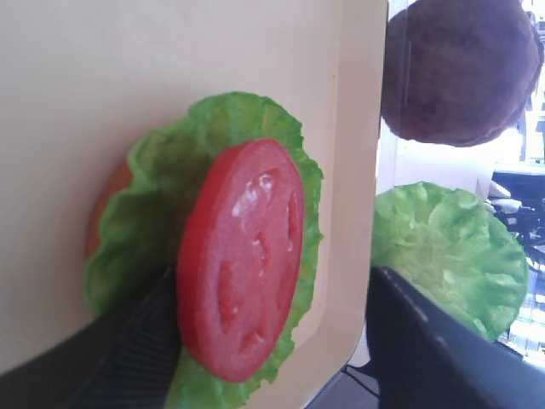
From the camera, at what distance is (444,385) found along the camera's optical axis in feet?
0.239

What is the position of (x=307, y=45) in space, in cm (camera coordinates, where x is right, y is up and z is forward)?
(1.8, 7.2, 21.4)

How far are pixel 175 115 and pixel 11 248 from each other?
6.7 centimetres

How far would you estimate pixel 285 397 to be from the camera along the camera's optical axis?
0.715ft

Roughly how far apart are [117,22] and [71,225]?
0.209 feet

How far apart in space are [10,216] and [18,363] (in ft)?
0.141

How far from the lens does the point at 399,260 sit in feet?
0.988

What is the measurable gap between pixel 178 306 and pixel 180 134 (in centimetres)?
5.2

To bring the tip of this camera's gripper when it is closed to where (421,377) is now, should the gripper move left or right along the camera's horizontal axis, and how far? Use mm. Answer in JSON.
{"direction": "right", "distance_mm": 28}

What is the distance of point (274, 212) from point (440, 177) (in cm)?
39.4

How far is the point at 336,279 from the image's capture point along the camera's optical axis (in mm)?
268

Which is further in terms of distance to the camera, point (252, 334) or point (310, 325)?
point (310, 325)

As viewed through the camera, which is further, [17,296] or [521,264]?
[521,264]

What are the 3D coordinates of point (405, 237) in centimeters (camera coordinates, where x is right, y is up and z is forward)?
(9.4, -3.6, 29.7)

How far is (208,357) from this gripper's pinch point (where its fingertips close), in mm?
27

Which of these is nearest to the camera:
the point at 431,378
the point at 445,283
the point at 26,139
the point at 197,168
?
the point at 431,378

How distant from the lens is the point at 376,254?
302 mm

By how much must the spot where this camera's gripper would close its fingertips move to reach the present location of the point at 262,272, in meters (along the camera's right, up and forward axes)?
(-0.004, 0.002, 0.006)

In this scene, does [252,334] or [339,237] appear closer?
[252,334]

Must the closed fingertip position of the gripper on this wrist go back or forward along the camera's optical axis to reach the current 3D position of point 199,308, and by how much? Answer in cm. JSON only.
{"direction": "back", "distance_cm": 1.8}

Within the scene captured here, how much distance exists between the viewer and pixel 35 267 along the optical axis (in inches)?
4.70

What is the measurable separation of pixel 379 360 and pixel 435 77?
18.7cm

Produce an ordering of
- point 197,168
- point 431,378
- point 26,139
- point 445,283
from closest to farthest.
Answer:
1. point 431,378
2. point 26,139
3. point 197,168
4. point 445,283

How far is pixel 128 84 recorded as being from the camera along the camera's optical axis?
13.5 cm

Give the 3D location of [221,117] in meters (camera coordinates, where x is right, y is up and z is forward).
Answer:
(-0.018, 0.024, 0.144)

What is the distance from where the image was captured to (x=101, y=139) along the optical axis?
130 millimetres

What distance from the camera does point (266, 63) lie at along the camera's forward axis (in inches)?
7.45
